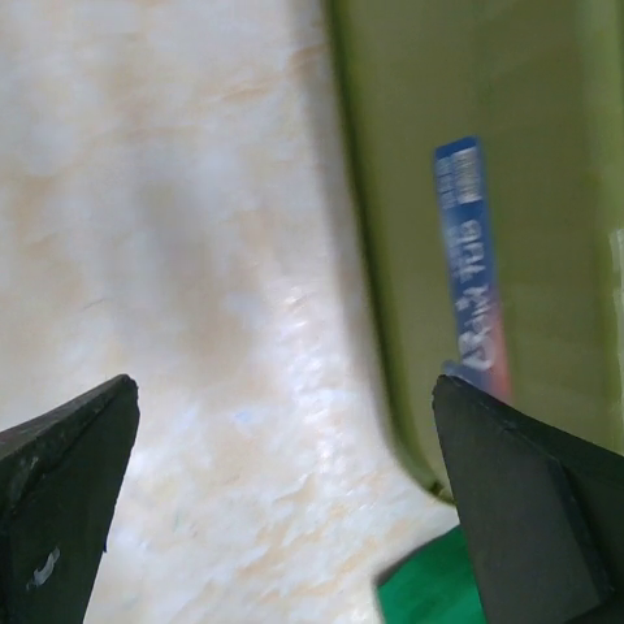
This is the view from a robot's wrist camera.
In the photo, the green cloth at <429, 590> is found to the right of the gripper.
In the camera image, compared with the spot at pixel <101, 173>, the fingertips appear lower.
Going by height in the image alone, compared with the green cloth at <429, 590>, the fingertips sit higher.
